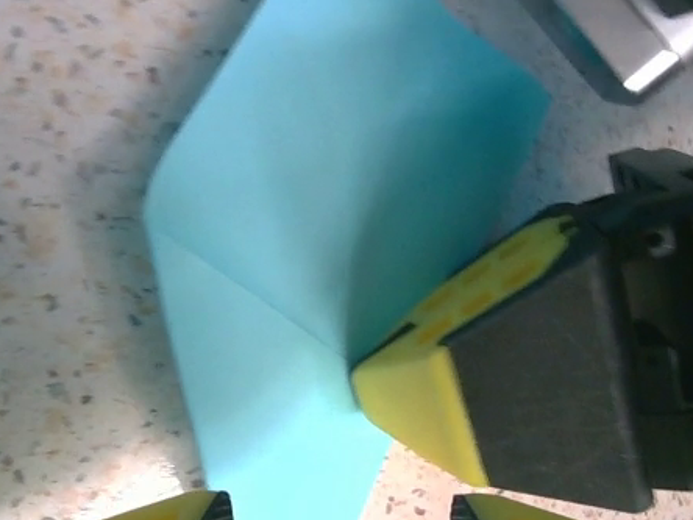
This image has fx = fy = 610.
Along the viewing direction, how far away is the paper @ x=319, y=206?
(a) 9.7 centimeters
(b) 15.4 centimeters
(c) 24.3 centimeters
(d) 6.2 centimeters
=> b
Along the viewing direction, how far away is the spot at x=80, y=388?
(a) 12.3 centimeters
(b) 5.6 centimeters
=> a
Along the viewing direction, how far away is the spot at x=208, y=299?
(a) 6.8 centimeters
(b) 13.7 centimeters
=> b
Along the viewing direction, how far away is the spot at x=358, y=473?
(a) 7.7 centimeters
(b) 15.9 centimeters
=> b
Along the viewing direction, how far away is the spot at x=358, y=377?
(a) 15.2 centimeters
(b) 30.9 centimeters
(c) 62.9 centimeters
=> a
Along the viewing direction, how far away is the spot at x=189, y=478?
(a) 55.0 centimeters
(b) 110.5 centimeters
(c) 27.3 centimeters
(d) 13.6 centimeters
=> d
